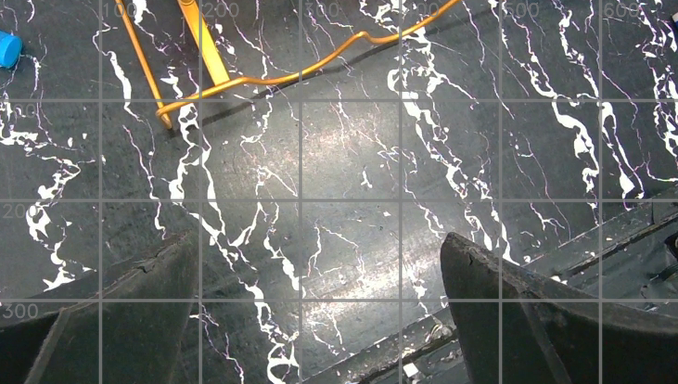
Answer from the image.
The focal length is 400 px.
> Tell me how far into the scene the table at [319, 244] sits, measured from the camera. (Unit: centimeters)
roughly 34.3 centimetres
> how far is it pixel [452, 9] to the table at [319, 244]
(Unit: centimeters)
roughly 25.9 centimetres
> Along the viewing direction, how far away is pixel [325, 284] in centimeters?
roughly 34.0 centimetres
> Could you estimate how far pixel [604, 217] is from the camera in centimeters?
roughly 39.9 centimetres
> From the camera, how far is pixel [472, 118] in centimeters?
roughly 38.2 centimetres
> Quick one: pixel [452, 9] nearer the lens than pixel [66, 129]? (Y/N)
N
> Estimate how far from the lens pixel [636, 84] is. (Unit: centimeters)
roughly 42.3 centimetres
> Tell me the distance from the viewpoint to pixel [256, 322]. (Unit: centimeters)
roughly 32.6 centimetres
